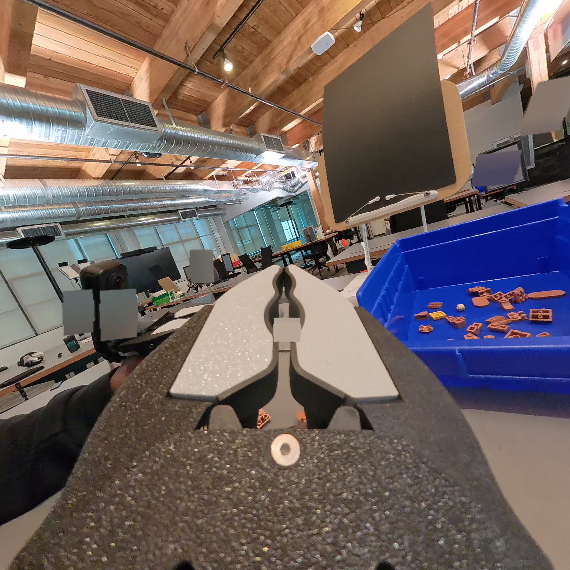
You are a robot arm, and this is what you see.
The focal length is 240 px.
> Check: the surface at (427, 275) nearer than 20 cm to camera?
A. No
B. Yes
A
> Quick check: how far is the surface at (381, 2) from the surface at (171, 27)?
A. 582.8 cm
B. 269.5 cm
B
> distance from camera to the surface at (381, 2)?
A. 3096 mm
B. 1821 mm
A
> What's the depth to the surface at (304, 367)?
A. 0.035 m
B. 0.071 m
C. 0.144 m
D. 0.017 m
B
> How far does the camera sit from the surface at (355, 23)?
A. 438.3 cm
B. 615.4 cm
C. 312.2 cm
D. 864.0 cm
C
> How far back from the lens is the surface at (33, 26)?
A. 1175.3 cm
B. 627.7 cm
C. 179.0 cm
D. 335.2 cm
C
